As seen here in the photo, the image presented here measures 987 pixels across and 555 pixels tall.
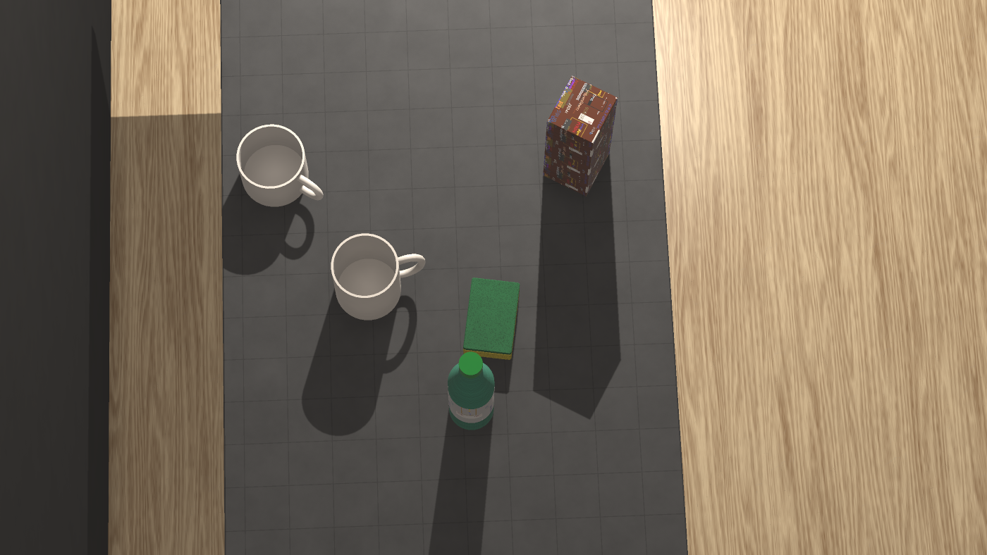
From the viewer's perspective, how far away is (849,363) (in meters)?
3.942

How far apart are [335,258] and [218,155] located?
0.889 metres

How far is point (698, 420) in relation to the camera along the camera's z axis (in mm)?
3913

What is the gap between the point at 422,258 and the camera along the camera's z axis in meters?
3.231

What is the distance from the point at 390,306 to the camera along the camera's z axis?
326.9 centimetres

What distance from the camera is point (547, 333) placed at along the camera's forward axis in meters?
3.280

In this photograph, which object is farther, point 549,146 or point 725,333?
point 725,333

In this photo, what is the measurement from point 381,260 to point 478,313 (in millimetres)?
157

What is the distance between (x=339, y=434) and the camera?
127.47 inches

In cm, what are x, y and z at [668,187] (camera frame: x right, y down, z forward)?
(29.0, -14.9, 402.9)

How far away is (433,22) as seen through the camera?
134.33 inches

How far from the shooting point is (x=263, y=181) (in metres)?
3.337

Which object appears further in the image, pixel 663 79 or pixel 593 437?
pixel 663 79

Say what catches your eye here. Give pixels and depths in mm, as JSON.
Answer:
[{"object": "bottle", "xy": [471, 392], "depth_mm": 3086}, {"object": "mug", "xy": [369, 275], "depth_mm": 3298}]

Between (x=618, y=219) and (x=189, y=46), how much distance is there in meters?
1.075

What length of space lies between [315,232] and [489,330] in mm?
282

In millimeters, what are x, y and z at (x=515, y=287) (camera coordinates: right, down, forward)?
(29, 14, 3264)
